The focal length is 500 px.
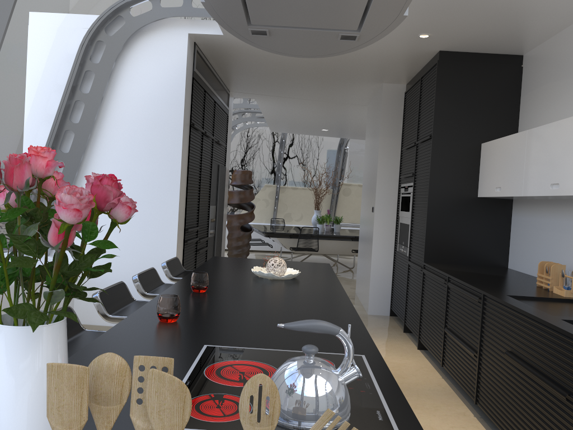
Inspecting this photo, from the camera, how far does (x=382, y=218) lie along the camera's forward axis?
6225mm

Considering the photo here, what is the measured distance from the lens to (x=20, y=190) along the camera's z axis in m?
0.79

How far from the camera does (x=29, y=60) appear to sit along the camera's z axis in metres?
3.93

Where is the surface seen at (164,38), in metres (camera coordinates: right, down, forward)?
(-1.16, -1.67, 4.72)

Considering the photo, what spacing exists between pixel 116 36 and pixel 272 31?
354 cm

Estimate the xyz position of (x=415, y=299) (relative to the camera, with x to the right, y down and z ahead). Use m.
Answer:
(1.32, 0.87, 5.07)

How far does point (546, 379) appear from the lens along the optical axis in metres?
2.43

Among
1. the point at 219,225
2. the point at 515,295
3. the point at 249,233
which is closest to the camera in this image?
the point at 515,295

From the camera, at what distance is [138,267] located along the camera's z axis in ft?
15.7

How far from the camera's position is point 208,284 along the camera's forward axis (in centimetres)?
270

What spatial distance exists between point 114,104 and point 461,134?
3.34 meters

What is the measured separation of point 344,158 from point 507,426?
33.8ft

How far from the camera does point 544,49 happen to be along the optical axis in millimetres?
4351

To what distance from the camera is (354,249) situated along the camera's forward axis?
32.5 feet

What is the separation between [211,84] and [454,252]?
13.1ft

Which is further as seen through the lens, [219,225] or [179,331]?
[219,225]

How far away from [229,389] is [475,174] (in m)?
4.05

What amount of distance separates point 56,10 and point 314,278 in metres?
2.98

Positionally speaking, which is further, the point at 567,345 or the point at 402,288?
the point at 402,288

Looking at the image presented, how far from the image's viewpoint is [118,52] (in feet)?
15.3

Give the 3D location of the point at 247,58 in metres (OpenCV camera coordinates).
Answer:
(-0.43, -1.71, 5.44)

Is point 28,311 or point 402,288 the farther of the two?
point 402,288

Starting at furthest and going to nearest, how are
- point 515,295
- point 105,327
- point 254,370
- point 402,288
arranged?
point 402,288 → point 105,327 → point 515,295 → point 254,370
